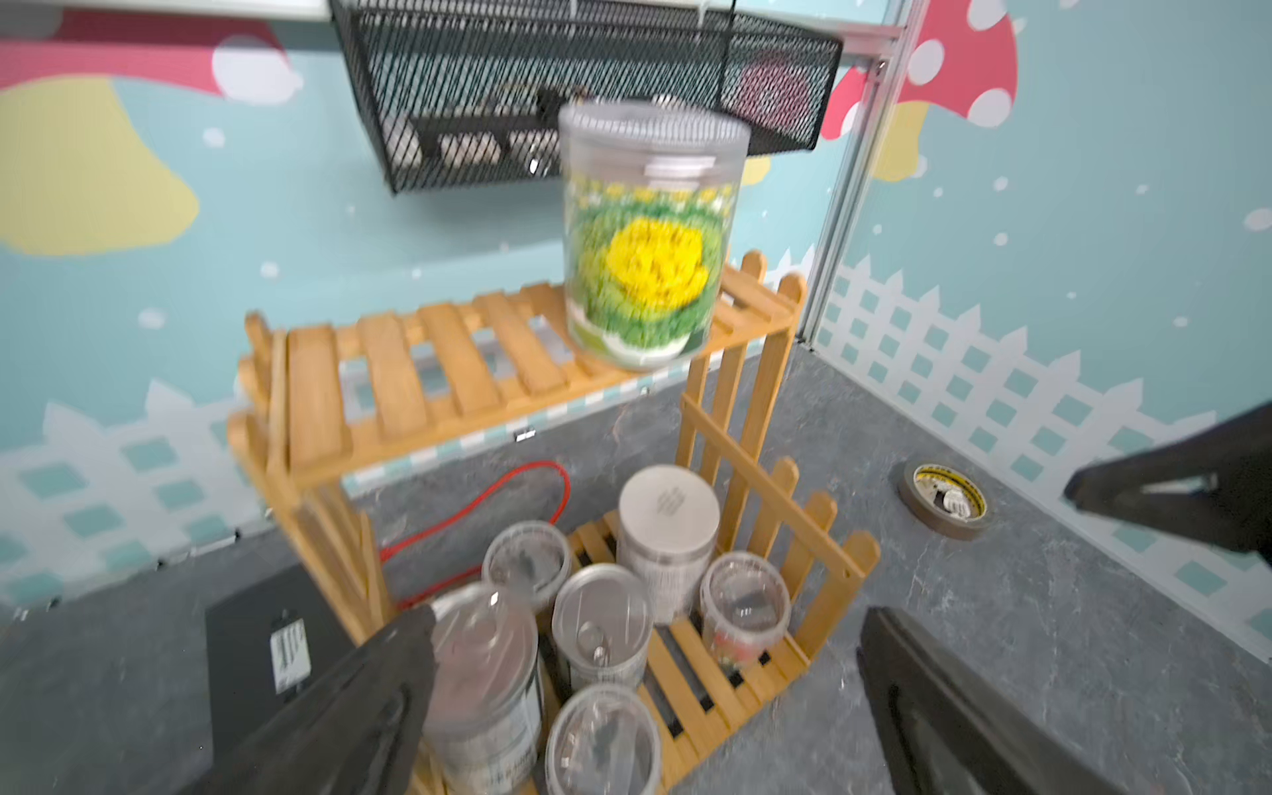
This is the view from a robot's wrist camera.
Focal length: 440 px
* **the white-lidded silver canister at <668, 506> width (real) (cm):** 7.4
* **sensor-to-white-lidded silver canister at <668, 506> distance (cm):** 36.1
